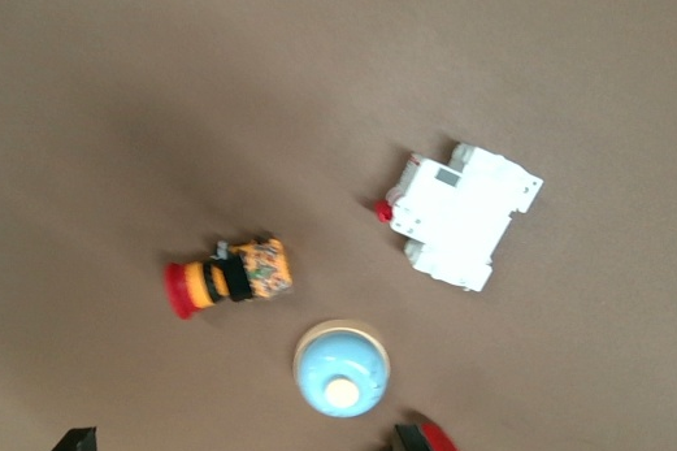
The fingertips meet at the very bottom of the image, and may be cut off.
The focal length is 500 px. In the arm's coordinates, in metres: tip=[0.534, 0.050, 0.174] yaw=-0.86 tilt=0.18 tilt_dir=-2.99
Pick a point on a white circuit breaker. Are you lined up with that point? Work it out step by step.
White circuit breaker: at (452, 209)
Where the gripper would land: (282, 280)
Gap right in the image ≈ 0.099 m
Gap up in the image ≈ 0.047 m
Image right, in the arm's axes = (cos(yaw), sin(yaw)) = (cos(-0.86), sin(-0.86)) = (0.652, -0.758)
Image up, in the arm's axes = (-sin(yaw), cos(yaw)) = (0.758, 0.652)
Move = gap right * image right + gap up * image up = 0.099 * (0.652, -0.758) + 0.047 * (0.758, 0.652) = (0.100, -0.044) m
New position = tip + move = (0.534, 0.050) + (0.100, -0.044) = (0.634, 0.006) m
Length of the move = sqrt(0.100^2 + (-0.044)^2) = 0.109 m
Lined up (within 0.02 m)? 0.109 >= 0.02, so no
